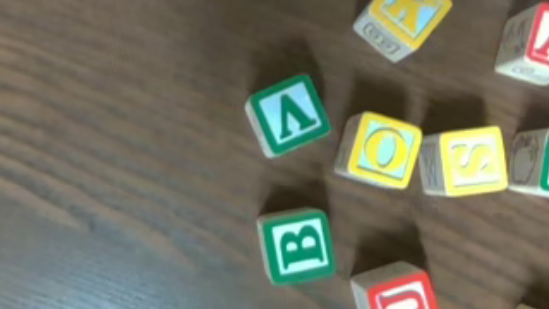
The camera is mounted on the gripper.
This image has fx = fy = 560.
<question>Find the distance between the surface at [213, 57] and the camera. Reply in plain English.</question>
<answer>Roughly 288 mm.</answer>
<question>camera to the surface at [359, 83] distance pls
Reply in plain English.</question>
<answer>Its depth is about 296 mm.</answer>
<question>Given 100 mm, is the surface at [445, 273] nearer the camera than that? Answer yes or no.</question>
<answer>No</answer>
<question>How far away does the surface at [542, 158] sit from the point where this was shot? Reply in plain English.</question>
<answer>It's about 274 mm away.</answer>
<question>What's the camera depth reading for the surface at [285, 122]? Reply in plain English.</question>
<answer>Maybe 261 mm.</answer>
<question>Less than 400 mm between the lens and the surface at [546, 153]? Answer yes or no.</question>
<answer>Yes</answer>
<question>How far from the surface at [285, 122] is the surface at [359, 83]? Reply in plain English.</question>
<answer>About 57 mm apart.</answer>
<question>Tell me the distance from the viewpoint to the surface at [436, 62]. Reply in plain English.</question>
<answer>Roughly 301 mm from the viewpoint.</answer>
